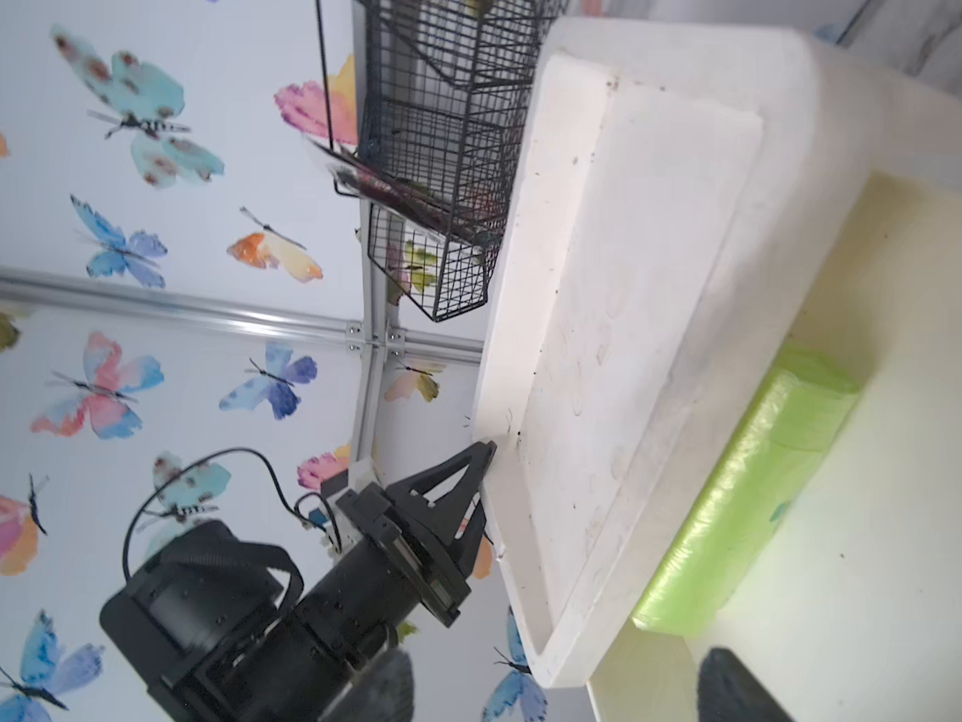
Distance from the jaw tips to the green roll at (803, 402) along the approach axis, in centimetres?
8.6 cm
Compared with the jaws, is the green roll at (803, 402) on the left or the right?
Right
